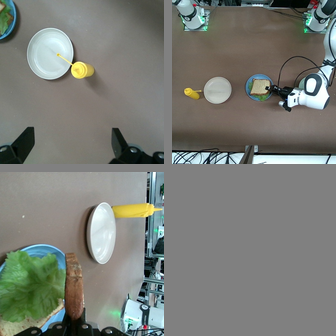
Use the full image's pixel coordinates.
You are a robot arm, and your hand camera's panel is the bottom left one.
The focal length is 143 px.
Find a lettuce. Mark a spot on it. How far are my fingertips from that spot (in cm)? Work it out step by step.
Where the fingertips would meet: pixel (75, 315), depth ≈ 16.4 cm
Lettuce: pixel (29, 286), depth ≈ 23.4 cm
Ahead = object depth − fingertip depth = 23.4 − 16.4 = 7.0 cm
Right of the fingertips ≈ -7.9 cm
Down from the fingertips ≈ -2.2 cm
Total distance = √(ahead² + right² + down²) = √(7.0² + (-7.9)² + (-2.2)²) = 10.8 cm
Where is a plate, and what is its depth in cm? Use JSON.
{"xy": [44, 250], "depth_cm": 28.3}
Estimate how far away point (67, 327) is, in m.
0.125
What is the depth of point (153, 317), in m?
0.904
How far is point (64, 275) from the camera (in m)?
0.286
